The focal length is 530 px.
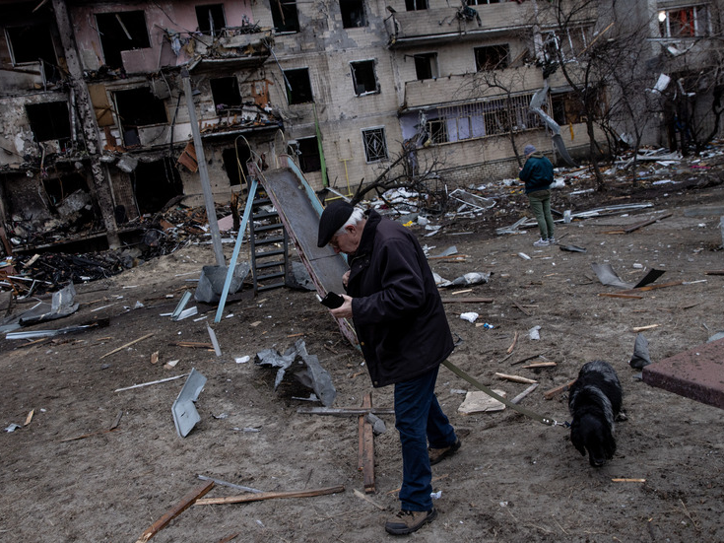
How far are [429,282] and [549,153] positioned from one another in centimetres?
2641

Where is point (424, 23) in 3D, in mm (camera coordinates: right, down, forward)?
(2905, -11625, 24843)

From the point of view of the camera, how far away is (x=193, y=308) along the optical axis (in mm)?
8815

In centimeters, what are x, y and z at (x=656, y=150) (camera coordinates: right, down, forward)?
(1487, -612, 2684)

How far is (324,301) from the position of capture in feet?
10.0

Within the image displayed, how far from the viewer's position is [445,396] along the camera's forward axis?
190 inches

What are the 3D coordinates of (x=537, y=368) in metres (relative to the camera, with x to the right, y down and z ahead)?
(1.68, 0.92, 5.08)

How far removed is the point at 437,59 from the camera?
26.1 m

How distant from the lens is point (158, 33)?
23.0 m

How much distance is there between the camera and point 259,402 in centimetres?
521

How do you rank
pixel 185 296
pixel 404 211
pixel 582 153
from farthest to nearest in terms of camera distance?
pixel 582 153 → pixel 404 211 → pixel 185 296

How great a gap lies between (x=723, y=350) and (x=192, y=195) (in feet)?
77.7

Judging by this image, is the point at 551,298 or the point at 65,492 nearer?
the point at 65,492

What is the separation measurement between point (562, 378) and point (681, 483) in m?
1.68

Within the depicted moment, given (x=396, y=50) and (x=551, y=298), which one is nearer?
(x=551, y=298)

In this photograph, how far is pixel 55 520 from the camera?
3.63 m

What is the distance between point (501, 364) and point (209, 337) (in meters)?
4.04

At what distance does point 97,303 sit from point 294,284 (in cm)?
469

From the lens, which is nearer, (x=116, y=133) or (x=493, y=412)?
(x=493, y=412)

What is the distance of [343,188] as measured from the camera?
2557 cm

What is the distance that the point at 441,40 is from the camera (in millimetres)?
25441

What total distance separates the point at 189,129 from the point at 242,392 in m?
20.2

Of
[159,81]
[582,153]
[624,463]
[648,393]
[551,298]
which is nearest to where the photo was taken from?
[624,463]
